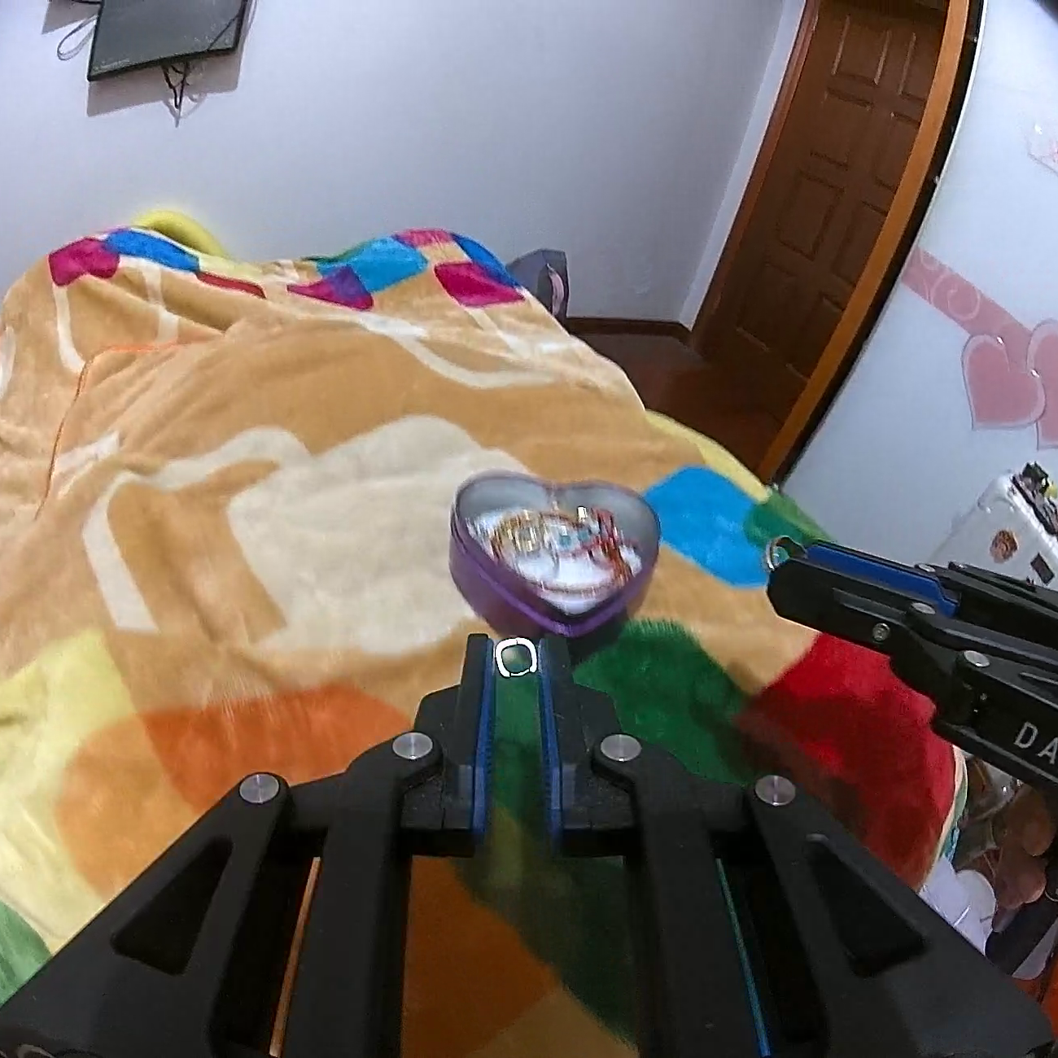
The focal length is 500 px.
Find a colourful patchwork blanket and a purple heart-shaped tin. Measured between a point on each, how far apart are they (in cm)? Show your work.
Colourful patchwork blanket: at (213, 472), depth ~ 24.3 cm
Purple heart-shaped tin: at (511, 604), depth ~ 20.1 cm
Offset in the image plane ~ 18.0 cm
Depth offset = 24.3 - 20.1 = 4.2 cm
Distance = sqrt(offset in the image plane**2 + depth offset**2) = sqrt(18.0**2 + 4.2**2) = 18.5 cm
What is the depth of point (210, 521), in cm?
21.8
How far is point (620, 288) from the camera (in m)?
1.85
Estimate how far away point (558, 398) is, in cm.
37.0
